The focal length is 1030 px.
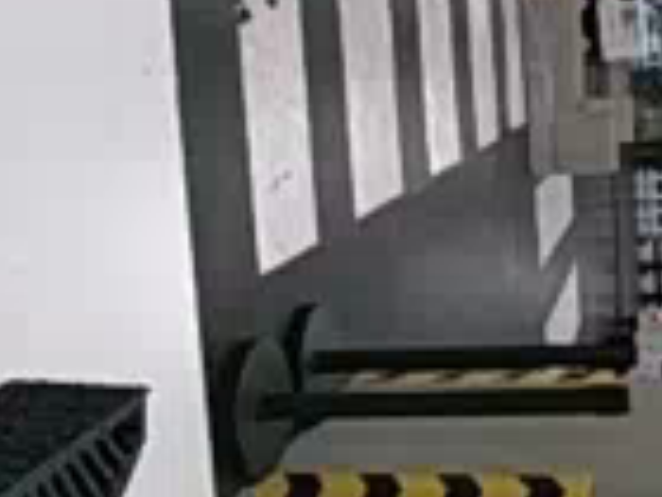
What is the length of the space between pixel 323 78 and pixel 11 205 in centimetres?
257.5

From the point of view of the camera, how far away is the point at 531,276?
6372 millimetres

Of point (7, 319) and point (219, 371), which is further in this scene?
point (219, 371)

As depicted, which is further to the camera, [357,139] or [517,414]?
[357,139]

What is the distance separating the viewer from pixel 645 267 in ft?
43.355

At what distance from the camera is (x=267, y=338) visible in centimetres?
255.8

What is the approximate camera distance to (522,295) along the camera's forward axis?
20.052 ft

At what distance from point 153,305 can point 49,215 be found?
0.111 m

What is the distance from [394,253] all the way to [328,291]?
666 millimetres

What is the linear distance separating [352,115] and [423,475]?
1239 millimetres

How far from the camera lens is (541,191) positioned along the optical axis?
6894 mm

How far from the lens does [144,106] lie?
0.617 meters

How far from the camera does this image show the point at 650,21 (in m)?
8.951

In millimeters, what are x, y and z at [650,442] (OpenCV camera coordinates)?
(802, 489, 2560)

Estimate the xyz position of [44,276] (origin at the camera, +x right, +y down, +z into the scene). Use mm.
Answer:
(-135, 12, 536)

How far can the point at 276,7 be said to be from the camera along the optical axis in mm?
2709

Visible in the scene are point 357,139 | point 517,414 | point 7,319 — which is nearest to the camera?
point 7,319

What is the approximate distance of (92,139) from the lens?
571 mm

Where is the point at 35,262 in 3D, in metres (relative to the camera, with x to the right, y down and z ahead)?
(-0.138, 0.005, 0.528)

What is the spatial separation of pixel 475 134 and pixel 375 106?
5.103ft

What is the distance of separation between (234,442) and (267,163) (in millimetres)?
679

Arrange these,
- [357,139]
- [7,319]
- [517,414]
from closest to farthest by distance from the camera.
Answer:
[7,319], [517,414], [357,139]
